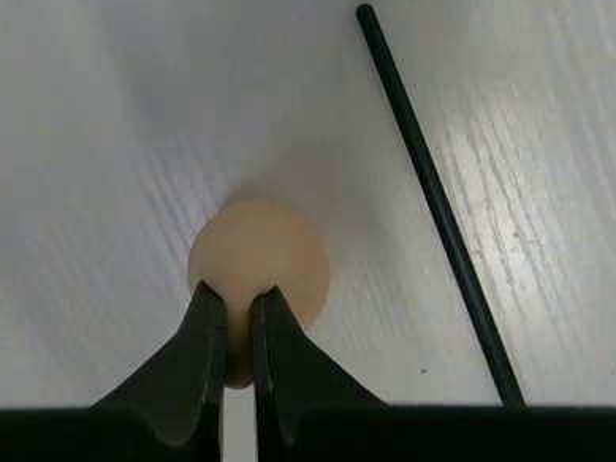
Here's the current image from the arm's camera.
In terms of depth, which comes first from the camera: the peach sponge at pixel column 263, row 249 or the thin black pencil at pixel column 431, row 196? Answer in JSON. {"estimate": "peach sponge"}
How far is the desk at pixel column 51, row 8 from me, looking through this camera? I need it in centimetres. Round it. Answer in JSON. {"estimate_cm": 16}
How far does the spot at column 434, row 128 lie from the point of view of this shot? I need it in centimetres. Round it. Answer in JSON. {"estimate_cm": 16}
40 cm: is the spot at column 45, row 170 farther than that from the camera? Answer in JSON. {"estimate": false}
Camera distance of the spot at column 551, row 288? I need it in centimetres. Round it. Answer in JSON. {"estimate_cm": 18}
